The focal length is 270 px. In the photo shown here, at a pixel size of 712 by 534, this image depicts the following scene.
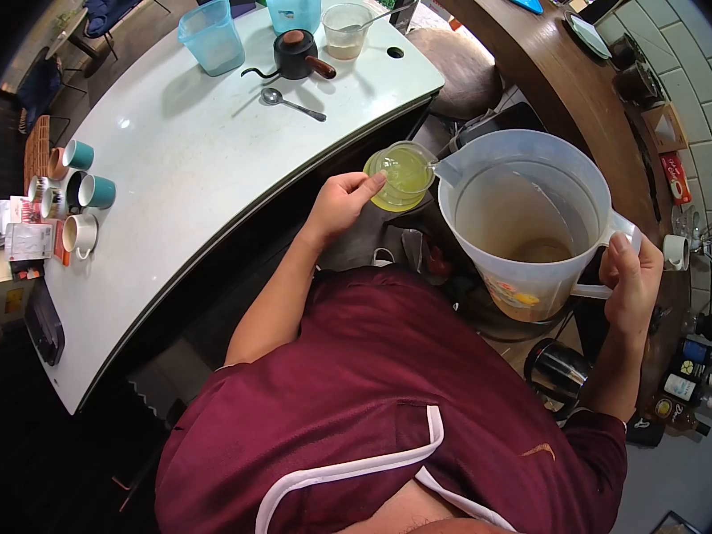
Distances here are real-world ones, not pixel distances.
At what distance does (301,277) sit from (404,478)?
10.70 inches

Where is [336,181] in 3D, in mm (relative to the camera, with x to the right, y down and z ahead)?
(-26, -112, 348)

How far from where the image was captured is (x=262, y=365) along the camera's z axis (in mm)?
238

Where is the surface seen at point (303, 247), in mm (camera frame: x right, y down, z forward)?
(-66, -25, 342)

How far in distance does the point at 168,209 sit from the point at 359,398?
47.0 cm

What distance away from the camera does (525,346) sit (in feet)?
2.29

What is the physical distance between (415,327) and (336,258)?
1151mm

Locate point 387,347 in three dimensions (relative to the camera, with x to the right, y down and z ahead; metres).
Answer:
(0.030, 0.078, 0.257)

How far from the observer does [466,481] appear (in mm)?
119

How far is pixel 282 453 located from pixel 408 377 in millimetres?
121

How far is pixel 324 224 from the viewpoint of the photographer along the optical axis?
0.34m

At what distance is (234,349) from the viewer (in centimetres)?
34.5

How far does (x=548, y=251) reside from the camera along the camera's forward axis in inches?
13.20

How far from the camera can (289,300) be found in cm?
34.3

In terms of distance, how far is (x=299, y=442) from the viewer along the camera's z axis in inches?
5.89

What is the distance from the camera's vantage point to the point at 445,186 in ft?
0.86
